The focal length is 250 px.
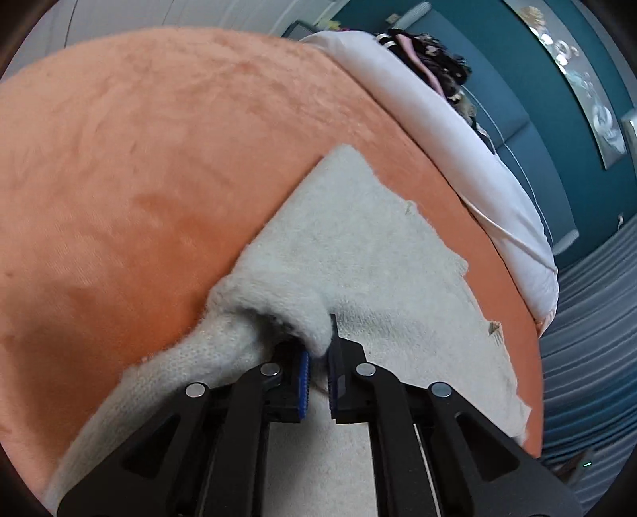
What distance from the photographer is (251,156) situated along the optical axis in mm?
151

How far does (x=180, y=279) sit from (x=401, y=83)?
647 mm

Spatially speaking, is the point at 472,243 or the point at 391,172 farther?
the point at 472,243

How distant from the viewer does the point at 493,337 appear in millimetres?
292

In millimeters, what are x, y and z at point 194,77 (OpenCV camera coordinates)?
(-109, -159, 148)

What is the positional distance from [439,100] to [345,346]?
2.206 feet

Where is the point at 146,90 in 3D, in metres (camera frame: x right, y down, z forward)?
(-0.126, -0.124, 0.112)

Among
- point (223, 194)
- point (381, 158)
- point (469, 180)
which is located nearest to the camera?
point (223, 194)

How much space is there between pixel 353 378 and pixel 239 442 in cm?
4.5

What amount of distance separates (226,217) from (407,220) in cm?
18.0

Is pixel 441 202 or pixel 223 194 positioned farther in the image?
pixel 441 202

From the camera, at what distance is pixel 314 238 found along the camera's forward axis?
0.489 feet

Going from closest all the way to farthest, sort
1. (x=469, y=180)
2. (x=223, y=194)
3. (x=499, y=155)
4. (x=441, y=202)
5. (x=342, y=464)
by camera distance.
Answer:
(x=342, y=464)
(x=223, y=194)
(x=441, y=202)
(x=469, y=180)
(x=499, y=155)

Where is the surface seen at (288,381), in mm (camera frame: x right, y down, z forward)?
(-10, 41, 75)

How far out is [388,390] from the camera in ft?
0.219

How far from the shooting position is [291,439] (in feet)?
0.282

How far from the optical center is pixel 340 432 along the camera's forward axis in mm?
99

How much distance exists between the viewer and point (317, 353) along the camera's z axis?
0.096 m

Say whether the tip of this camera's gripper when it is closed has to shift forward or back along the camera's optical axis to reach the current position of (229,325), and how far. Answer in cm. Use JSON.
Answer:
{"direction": "back", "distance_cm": 4.1}

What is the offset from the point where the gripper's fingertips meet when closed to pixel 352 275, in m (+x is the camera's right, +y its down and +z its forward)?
(0.021, -0.025, 0.023)

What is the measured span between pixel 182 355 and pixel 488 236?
83.6 centimetres

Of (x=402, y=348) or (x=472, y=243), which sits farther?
(x=472, y=243)

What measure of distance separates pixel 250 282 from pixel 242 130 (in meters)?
0.124

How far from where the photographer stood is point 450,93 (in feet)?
2.185

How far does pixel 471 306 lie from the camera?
0.266m

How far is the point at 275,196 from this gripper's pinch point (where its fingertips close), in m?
0.082

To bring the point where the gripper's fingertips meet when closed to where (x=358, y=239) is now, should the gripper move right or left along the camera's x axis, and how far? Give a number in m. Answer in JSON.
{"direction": "right", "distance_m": 0.028}
